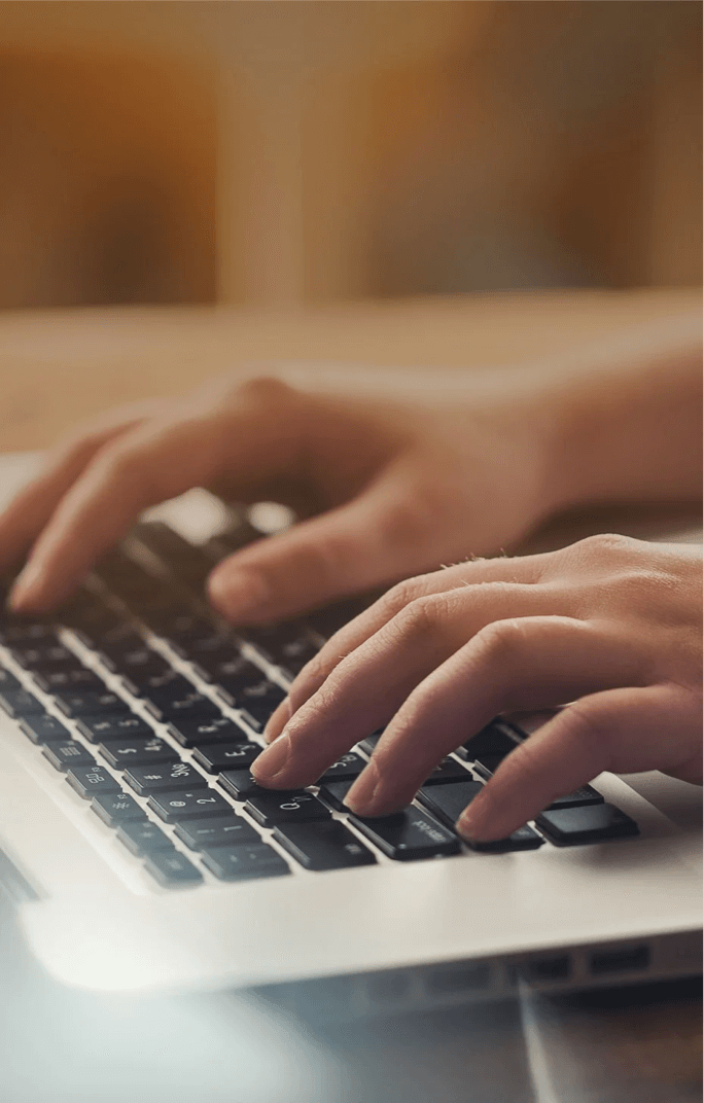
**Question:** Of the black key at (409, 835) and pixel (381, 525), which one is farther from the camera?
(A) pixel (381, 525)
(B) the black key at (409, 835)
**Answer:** A

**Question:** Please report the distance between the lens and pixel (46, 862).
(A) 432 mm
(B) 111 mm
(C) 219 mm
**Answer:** A

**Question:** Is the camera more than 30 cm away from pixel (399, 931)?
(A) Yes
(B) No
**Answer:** A

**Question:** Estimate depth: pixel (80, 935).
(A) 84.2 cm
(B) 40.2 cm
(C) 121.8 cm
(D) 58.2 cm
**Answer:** B

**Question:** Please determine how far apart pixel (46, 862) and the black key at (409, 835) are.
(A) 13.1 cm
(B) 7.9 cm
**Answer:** B

